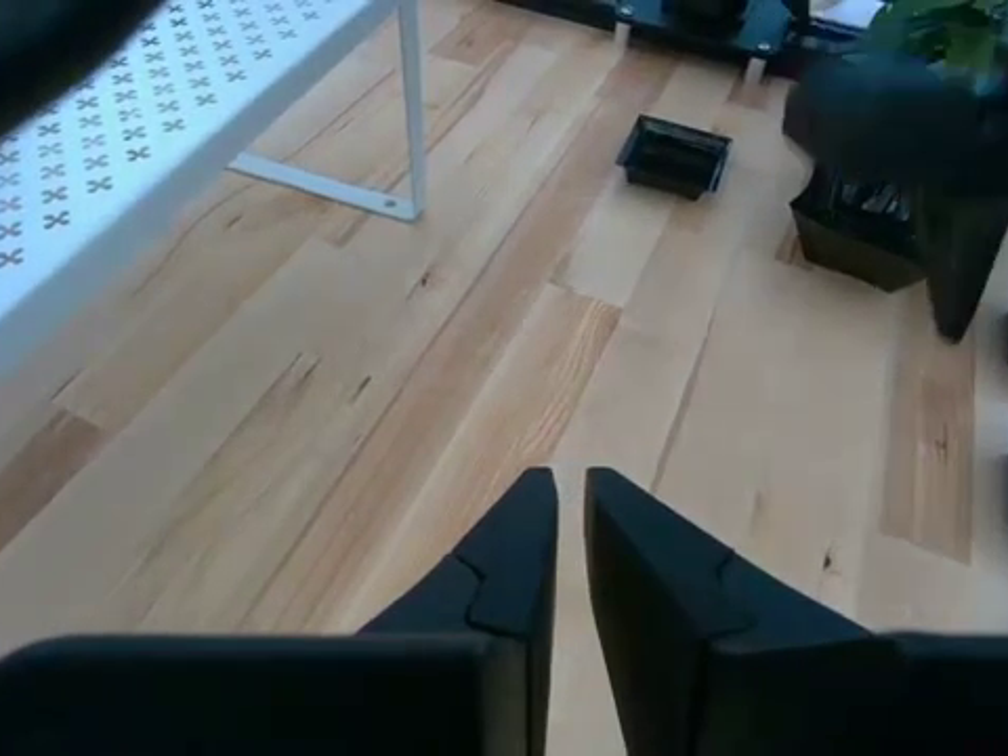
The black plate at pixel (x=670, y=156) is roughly 6.1 centimetres across.
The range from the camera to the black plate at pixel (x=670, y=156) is 42.5 centimetres.
